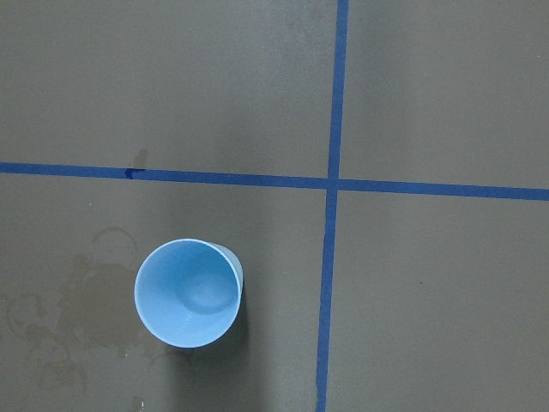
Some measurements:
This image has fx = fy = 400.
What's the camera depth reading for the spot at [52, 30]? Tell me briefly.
Looks like 37.8 centimetres.
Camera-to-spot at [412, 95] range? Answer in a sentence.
That's 35.5 centimetres.
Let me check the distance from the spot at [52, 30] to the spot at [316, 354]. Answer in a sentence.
The distance is about 39.3 centimetres.
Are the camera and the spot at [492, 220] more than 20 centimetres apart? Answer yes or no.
Yes.
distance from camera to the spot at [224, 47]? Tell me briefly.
Around 36.7 centimetres.
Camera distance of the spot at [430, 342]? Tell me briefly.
Looks like 35.0 centimetres.
